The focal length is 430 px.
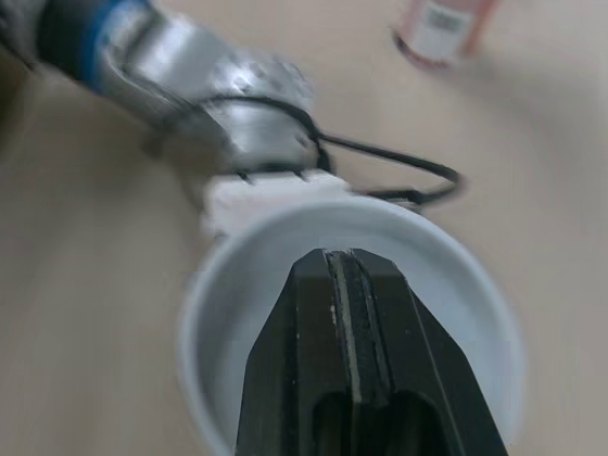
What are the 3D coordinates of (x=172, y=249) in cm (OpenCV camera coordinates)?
(-7.8, 1.2, 24.8)

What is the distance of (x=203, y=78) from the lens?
8.44 inches

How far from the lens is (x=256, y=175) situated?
8.01 inches

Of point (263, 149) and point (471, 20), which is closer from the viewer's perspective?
point (263, 149)

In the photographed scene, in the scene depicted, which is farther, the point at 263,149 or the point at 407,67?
the point at 407,67

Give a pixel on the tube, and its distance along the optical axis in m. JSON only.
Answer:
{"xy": [445, 15], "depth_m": 0.299}

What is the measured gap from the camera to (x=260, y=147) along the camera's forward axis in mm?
210

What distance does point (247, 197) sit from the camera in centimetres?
17.6

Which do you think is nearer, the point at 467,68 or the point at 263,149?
the point at 263,149

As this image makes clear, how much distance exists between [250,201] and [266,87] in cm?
7.2

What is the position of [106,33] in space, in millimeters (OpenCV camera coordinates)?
(-104, -103, 219)

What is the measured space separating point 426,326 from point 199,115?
0.179 meters

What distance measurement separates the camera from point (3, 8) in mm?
222

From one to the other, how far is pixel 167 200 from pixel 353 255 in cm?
20.5

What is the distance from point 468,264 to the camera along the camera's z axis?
99 mm

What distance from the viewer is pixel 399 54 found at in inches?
13.48

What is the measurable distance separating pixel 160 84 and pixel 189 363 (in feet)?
0.561

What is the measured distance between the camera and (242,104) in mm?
209
